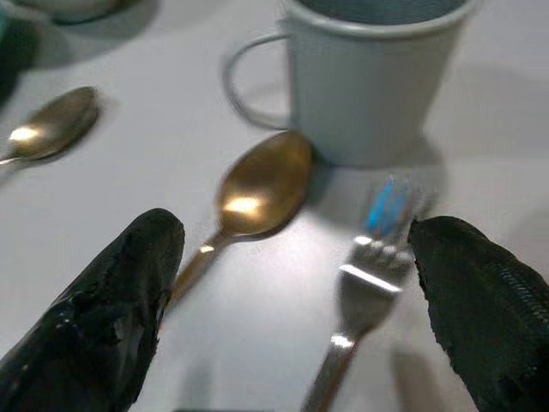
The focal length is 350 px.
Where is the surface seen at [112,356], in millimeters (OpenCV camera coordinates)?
(-29, 28, 63)

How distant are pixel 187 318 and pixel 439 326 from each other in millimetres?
102

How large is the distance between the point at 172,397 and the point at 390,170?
5.73 inches

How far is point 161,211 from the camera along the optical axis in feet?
0.317

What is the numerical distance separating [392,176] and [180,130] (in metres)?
0.128

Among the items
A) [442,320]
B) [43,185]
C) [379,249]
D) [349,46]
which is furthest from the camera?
[43,185]

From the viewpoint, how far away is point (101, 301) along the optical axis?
6.4 centimetres

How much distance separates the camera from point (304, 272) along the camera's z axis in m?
0.157

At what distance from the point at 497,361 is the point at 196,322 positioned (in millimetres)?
113

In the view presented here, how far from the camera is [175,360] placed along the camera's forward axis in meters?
0.139

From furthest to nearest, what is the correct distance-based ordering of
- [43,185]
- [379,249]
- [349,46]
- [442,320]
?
[43,185] → [379,249] → [349,46] → [442,320]

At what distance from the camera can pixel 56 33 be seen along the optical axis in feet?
0.965

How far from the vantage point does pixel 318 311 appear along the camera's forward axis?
0.146m

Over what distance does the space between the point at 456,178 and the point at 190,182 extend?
0.140 metres

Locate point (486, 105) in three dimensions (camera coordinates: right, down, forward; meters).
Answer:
(0.127, -0.059, 0.207)

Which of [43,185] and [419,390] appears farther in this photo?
[43,185]

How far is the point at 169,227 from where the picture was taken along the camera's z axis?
92 millimetres

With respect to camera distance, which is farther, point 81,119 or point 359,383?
point 81,119

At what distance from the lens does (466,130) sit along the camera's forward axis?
19.7cm

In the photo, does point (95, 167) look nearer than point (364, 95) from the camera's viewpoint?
No

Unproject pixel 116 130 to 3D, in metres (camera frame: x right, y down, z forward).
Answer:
(-0.100, -0.046, 0.219)

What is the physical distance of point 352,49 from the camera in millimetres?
121

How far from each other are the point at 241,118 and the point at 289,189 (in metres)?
0.069
